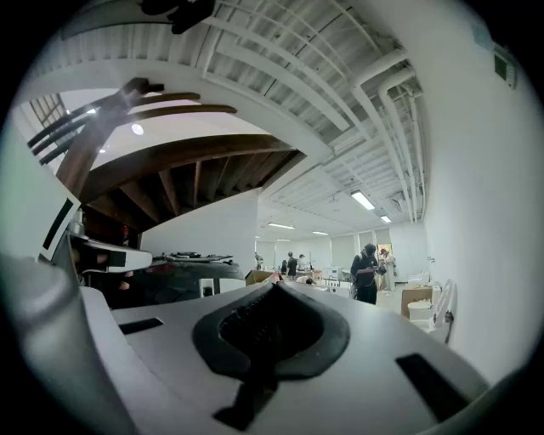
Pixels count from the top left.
Question: Give me the range from the camera to point (263, 195).
[1] 2.80m
[2] 1.75m
Answer: 1

Question: Has point (253, 189) got more than 6m of space between it and the camera?
[1] No
[2] Yes
Answer: 1

Question: What's the depth to point (223, 180)?
[1] 1.77m
[2] 3.59m
Answer: 1

Question: Estimate the true distance between point (219, 166) and point (166, 143).
[1] 0.17m
[2] 0.57m
[3] 0.31m
Answer: 2

